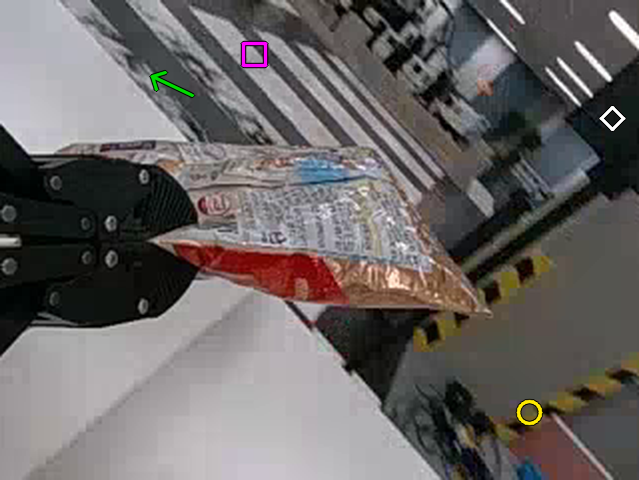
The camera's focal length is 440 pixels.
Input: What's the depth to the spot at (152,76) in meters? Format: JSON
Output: {"answer_m": 2.22}
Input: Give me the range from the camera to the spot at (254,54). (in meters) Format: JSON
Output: {"answer_m": 3.61}
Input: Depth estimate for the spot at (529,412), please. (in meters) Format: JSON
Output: {"answer_m": 2.12}
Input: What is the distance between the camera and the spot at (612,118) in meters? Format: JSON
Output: {"answer_m": 1.17}
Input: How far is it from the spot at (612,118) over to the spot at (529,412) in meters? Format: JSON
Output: {"answer_m": 1.55}
